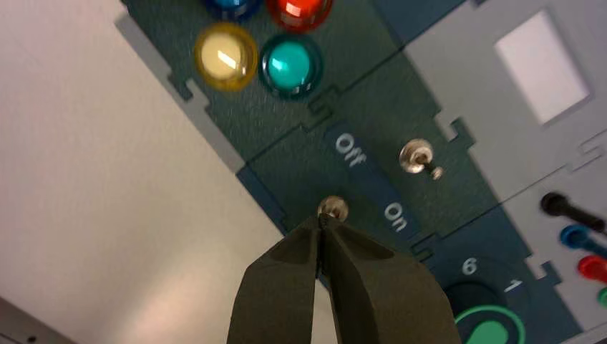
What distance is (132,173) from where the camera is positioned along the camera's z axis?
270 mm

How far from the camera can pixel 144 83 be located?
0.25m

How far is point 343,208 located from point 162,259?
0.21 metres

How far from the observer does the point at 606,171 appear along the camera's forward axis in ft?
0.53

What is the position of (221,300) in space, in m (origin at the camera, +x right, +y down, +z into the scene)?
(-0.079, 0.128, 0.299)

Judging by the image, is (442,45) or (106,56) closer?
(442,45)

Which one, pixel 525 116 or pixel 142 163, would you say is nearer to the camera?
pixel 525 116

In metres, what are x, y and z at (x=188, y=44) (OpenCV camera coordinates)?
(-0.059, -0.066, 0.158)

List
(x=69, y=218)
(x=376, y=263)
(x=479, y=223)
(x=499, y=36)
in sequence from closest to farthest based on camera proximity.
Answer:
(x=376, y=263)
(x=499, y=36)
(x=479, y=223)
(x=69, y=218)

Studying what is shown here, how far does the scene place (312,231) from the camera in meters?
0.11

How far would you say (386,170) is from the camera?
0.17 m

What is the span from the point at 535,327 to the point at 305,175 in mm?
169

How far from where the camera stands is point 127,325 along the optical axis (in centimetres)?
31.3

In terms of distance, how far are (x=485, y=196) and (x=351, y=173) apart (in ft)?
0.25

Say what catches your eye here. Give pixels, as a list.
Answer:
- bottom switch (333, 208)

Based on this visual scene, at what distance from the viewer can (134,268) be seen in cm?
29.5

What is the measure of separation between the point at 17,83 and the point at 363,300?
1.076ft

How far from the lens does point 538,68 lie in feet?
0.50
